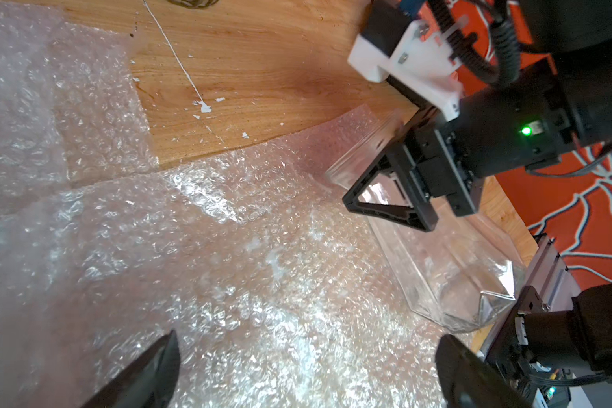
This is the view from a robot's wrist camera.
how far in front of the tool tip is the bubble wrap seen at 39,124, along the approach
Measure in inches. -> About 4.5 in, forward only.
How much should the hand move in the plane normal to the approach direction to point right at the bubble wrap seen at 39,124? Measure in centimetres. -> The gripper should go 18.0 cm to the left and 5.0 cm up.
